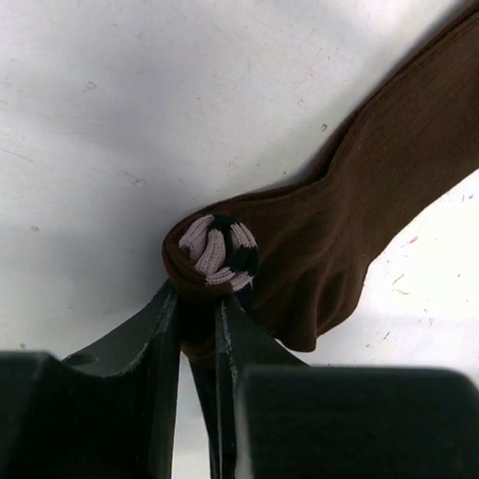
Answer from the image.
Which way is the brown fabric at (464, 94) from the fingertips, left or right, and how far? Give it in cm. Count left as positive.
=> -11.3
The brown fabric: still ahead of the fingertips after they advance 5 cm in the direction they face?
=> yes
